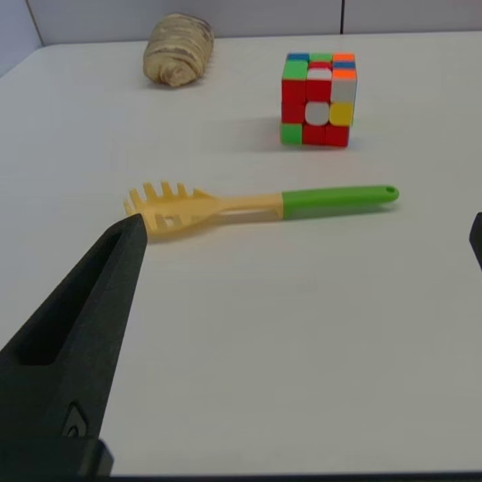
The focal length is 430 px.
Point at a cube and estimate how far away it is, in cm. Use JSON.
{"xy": [318, 77], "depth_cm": 31.8}
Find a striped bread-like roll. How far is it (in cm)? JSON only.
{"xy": [178, 51], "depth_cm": 43.1}
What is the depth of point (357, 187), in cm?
28.5
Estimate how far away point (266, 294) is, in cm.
23.7
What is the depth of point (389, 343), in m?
0.210
